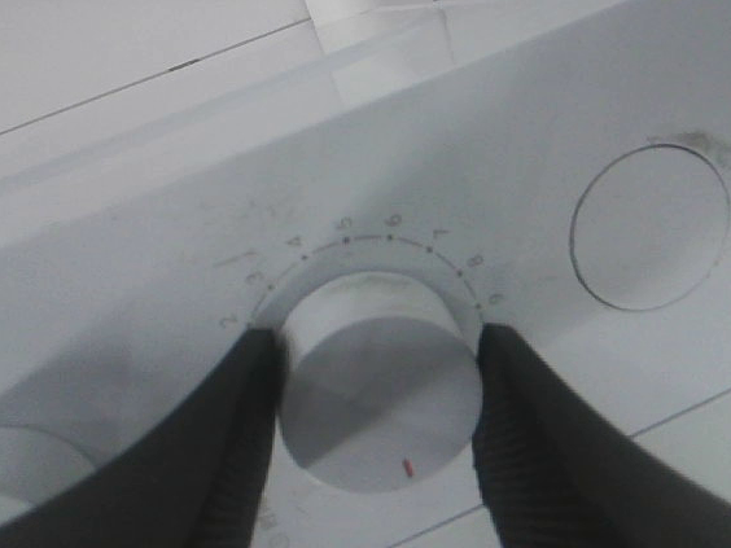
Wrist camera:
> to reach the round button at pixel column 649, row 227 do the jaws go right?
Yes
